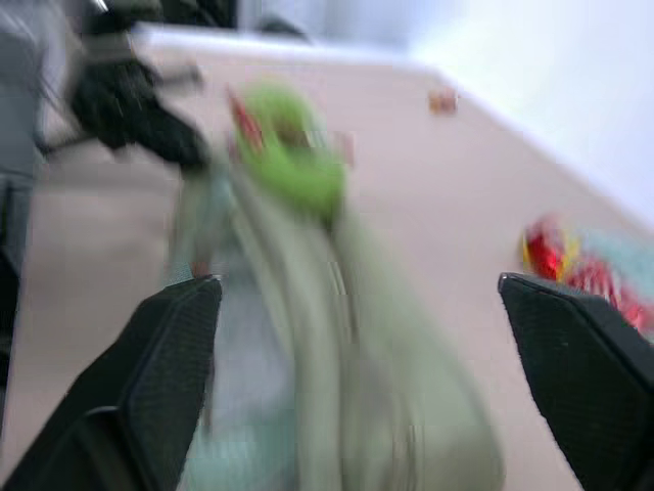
### Estimate, in the real 3D scene, the distance from the point at <542, 410> to the point at <564, 426>. (Unit: metres)
0.008 meters

### the depth at the point at <209, 287>, in metres?
0.098 meters

### Is the point at <177, 149> further back in the scene than the point at <166, 267>?
Nope

### depth of the point at <444, 110>
(Unit: metres)
0.754 meters

### Which one is closer to the lens, the point at <114, 68> or the point at <564, 426>, in this image?
The point at <564, 426>

